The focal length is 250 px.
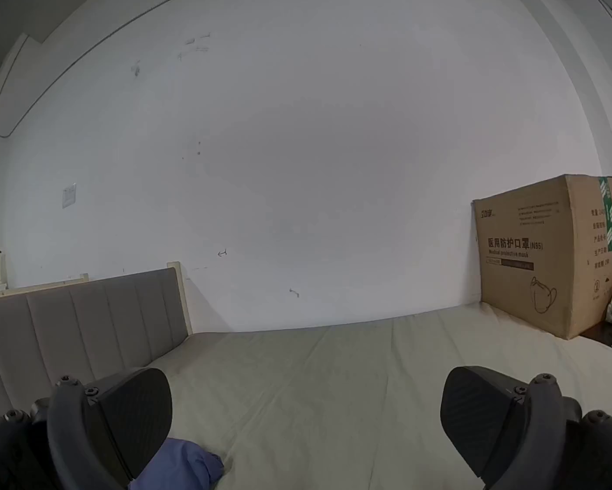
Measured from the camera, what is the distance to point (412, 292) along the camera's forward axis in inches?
42.06

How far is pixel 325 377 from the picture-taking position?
625mm

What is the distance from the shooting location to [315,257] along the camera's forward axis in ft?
3.676

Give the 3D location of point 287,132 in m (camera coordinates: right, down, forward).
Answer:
(-0.092, -0.549, 1.128)

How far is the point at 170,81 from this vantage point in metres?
1.207

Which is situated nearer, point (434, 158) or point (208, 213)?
point (434, 158)

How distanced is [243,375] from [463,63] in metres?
1.867

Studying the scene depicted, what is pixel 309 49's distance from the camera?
3.629ft

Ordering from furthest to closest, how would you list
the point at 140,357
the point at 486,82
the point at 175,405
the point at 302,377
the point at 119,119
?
the point at 119,119 → the point at 486,82 → the point at 140,357 → the point at 302,377 → the point at 175,405

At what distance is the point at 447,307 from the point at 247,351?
0.910m

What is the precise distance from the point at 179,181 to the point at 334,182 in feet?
2.691

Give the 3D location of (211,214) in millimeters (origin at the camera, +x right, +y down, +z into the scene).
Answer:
(-472, -155, 1178)

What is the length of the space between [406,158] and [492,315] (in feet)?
2.611

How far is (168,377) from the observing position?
66.8 centimetres

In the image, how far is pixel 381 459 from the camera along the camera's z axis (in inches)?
11.87

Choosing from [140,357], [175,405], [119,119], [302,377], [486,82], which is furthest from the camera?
[119,119]

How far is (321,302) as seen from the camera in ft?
3.668

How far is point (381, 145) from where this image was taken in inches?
42.34

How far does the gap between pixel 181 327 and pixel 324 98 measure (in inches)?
52.95

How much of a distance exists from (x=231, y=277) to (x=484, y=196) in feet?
4.350

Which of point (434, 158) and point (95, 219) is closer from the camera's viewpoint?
point (434, 158)

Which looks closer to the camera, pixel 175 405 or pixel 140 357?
pixel 175 405

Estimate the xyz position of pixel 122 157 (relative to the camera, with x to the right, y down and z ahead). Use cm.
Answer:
(-117.7, -56.9, 124.4)
